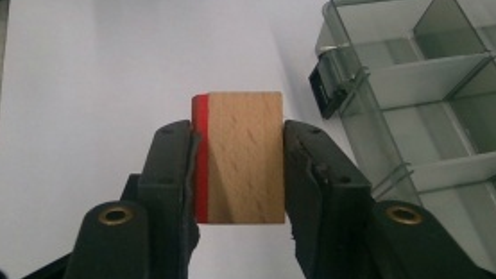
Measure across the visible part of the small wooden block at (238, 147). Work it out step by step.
Physical size ≈ 2.9 cm
Opposite edges: (237, 93), (240, 222)
Size in pixels = √((240 - 237)² + (222 - 93)²) = 129 px
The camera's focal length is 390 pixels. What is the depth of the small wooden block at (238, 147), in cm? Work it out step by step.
Distance = focal length · physical size / size in pixels = 390 · 2.9 / 129 = 8.8 cm
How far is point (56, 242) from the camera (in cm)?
18.3
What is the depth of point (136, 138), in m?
0.208
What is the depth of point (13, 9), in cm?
25.2
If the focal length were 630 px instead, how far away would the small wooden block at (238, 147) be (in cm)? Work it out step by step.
Distance = focal length · physical size / size in pixels = 630 · 2.9 / 129 = 14.2 cm
